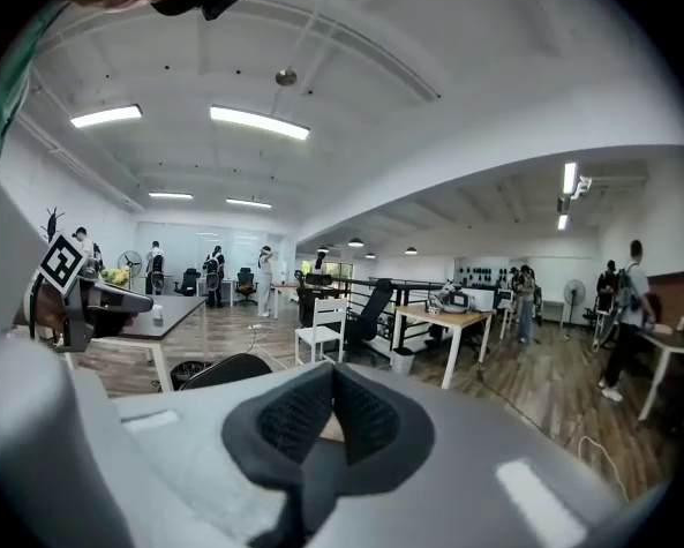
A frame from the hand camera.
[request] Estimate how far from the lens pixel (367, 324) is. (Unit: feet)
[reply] 6.8 ft.
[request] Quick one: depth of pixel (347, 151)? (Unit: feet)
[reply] 10.7 ft.
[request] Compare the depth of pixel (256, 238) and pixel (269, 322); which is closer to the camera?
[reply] Pixel (269, 322).
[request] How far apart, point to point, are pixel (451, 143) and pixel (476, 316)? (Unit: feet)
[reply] 6.3 ft.
